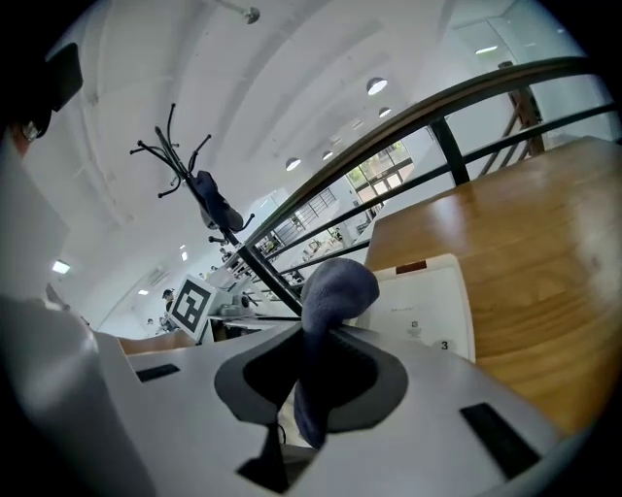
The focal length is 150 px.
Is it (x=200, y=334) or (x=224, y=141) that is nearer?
(x=200, y=334)

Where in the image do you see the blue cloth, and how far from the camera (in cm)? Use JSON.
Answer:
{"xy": [326, 320], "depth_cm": 9.9}

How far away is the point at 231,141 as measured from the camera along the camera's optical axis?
3.334 m

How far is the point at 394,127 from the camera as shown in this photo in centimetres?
36.7

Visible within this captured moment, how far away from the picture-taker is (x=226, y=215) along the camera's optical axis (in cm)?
55.0

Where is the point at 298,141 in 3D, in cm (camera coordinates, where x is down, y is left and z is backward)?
(-431.5, 49.9, -485.2)

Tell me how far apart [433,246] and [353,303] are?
27.6 cm

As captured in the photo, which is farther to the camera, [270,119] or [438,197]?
[270,119]

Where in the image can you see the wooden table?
(526, 251)

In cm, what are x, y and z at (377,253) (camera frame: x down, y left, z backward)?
(0.3, -18.0, -38.1)

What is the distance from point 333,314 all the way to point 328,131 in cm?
698.7

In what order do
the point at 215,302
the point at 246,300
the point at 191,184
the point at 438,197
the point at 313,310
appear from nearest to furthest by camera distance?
1. the point at 313,310
2. the point at 215,302
3. the point at 246,300
4. the point at 438,197
5. the point at 191,184

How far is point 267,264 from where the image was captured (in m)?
1.388

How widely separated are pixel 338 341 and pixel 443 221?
38.4cm

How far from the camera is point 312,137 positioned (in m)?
4.932

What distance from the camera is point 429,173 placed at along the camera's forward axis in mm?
412

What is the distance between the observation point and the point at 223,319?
14.6cm

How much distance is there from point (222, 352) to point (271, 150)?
20.148 feet

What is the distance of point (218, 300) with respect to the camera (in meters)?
0.161
